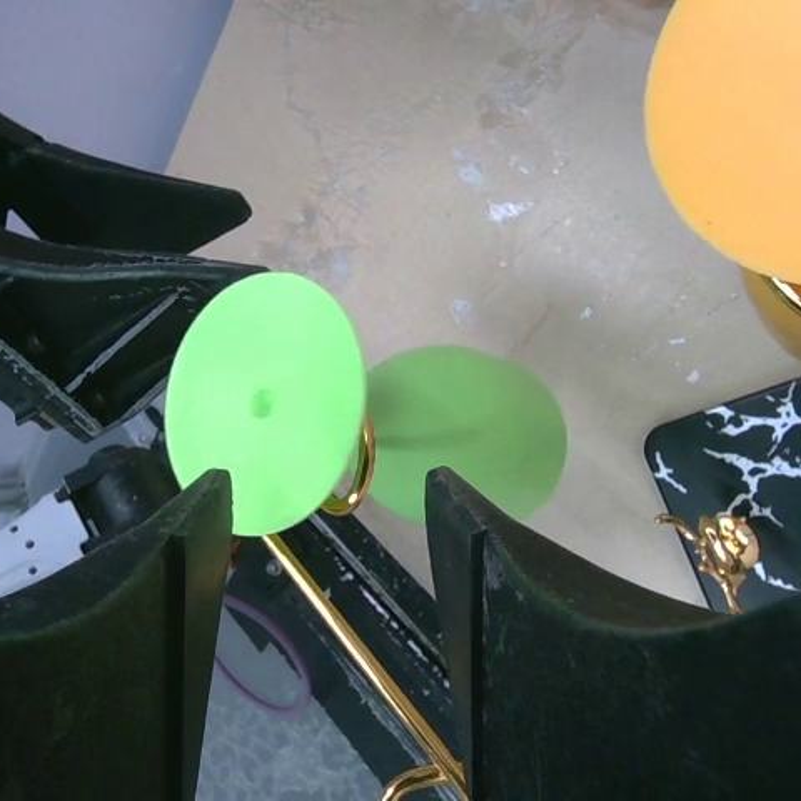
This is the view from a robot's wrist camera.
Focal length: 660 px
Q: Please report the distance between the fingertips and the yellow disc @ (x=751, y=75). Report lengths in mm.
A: approx. 111 millimetres
